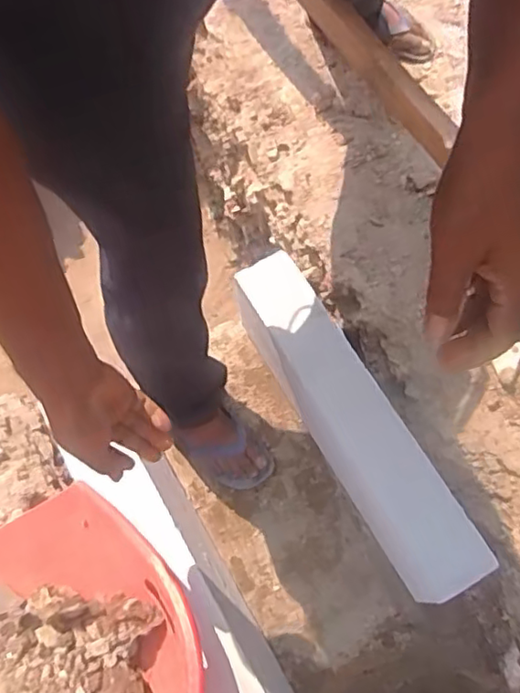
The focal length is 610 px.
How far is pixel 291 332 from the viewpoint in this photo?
3.284 ft

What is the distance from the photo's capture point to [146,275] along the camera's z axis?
72.8cm

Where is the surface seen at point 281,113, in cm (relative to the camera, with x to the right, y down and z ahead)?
(4.3, -46.3, 123.5)

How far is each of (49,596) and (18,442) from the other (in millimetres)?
284

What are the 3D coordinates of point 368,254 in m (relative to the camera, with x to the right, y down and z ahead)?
(0.190, -0.160, 1.062)

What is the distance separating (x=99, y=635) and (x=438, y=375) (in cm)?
63.5

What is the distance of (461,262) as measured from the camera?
37.6 cm

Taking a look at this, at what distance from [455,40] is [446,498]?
3.151 feet

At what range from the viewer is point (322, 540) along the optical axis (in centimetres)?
109.5

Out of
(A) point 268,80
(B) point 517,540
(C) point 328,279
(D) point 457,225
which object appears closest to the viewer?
(D) point 457,225

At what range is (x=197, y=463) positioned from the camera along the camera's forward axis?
44.43 inches

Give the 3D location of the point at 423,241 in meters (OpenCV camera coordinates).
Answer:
(0.291, -0.186, 1.080)

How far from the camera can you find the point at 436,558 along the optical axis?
0.871 m

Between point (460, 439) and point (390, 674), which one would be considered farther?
point (390, 674)

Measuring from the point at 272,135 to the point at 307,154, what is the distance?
3.45 inches

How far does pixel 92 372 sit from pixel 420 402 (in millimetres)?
627

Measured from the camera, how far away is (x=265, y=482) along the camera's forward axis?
1.126 meters

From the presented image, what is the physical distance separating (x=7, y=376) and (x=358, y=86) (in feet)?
4.709

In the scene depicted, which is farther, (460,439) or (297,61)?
(297,61)

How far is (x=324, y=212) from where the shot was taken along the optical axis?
1099 millimetres

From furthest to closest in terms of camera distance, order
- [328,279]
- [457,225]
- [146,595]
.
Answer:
[328,279] > [146,595] > [457,225]

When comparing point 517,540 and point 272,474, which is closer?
point 517,540

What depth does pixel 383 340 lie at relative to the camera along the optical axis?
106.4cm
